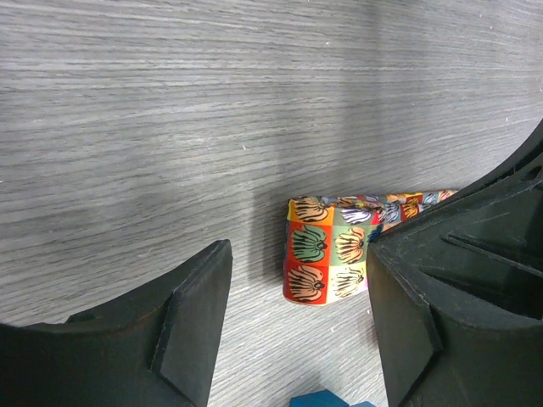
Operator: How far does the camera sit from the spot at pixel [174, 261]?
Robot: Roughly 162 millimeters.
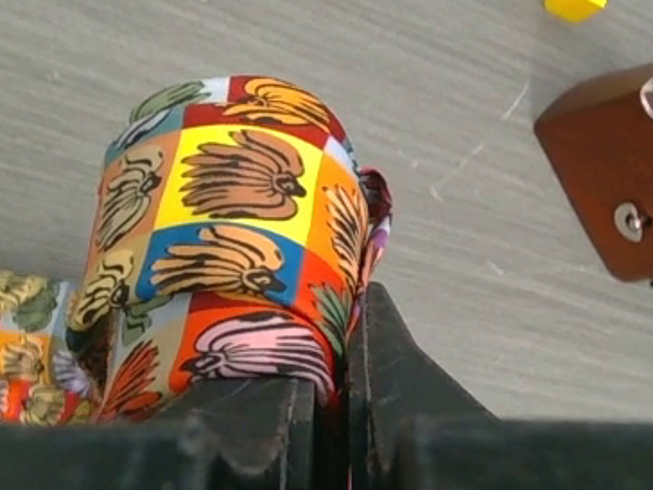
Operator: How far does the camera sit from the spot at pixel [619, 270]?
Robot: Roughly 417 millimeters.
